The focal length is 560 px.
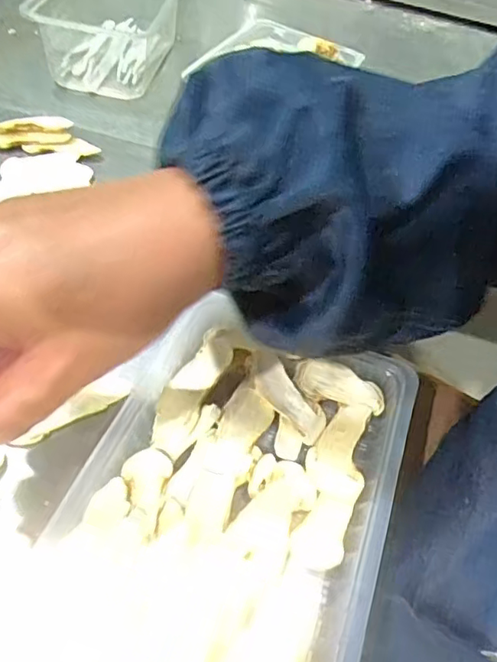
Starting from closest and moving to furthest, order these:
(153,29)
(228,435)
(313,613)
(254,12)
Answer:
(313,613)
(228,435)
(153,29)
(254,12)

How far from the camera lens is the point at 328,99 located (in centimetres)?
21.7

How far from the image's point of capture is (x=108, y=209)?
0.648ft

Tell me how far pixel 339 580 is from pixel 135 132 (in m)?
0.40

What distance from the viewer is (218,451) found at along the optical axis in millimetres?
302

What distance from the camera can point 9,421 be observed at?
206mm

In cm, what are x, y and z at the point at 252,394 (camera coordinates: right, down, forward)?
(0.2, 3.6, 32.1)

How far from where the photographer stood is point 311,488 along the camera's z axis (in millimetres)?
296

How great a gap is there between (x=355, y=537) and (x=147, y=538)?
0.10 m

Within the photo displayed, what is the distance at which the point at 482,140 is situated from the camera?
0.790 ft

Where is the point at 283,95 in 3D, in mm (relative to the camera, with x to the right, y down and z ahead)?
(13, -87, 204)

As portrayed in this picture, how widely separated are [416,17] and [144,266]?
0.73 m

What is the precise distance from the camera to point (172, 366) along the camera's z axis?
32.7 centimetres

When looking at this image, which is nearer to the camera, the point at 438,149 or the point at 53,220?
the point at 53,220

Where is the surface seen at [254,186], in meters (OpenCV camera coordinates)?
(0.002, -0.050, 0.193)

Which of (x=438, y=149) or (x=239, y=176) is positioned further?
(x=438, y=149)

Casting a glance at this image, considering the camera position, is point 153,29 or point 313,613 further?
point 153,29

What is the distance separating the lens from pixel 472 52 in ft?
2.33

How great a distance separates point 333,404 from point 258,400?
0.05 metres

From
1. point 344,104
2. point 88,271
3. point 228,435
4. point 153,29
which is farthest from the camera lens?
point 153,29

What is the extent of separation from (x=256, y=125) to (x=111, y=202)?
0.06 metres

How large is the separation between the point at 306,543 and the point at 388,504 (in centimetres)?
4.5

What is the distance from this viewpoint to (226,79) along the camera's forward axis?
218 millimetres
